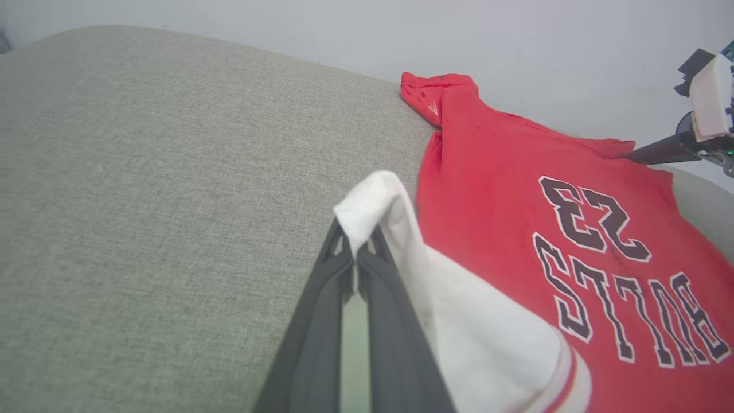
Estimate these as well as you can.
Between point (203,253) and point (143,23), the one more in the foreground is point (203,253).
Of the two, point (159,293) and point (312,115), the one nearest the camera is point (159,293).
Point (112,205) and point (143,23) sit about 50 centimeters from each other.
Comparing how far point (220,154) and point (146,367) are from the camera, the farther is point (220,154).
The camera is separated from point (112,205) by 15 centimeters.
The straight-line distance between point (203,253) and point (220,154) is 8 centimeters.
